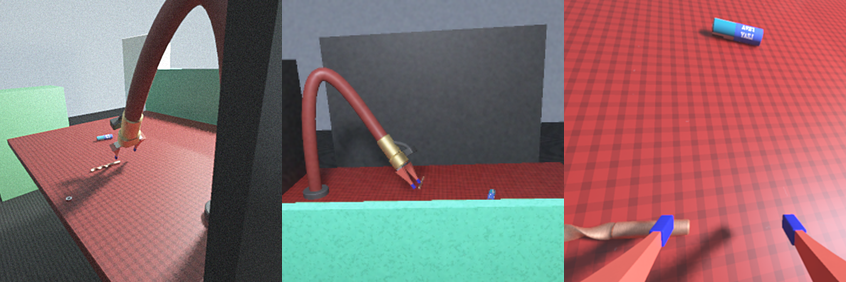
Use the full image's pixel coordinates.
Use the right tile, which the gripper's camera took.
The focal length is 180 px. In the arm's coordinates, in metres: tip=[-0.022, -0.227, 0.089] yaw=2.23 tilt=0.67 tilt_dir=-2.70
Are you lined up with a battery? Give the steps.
Battery: pixel (736, 32)
Spot straight below the gripper: (721, 227)
Gap right in the image ≈ 0.014 m
Gap up in the image ≈ 0.246 m
Image right, in the arm's axes = (cos(yaw), sin(yaw)) = (cos(2.23), sin(2.23)) = (-0.612, 0.790)
Image up, in the arm's axes = (-sin(yaw), cos(yaw)) = (-0.790, -0.612)
Move = gap right * image right + gap up * image up = 0.014 * (-0.612, 0.790) + 0.246 * (-0.790, -0.612) = (-0.203, -0.139) m
New position = tip + move = (-0.022, -0.227) + (-0.203, -0.139) = (-0.225, -0.366) m
Length of the move = sqrt((-0.203)^2 + (-0.139)^2) = 0.246 m
Lined up (within 0.02 m)? 0.246 >= 0.02, so no
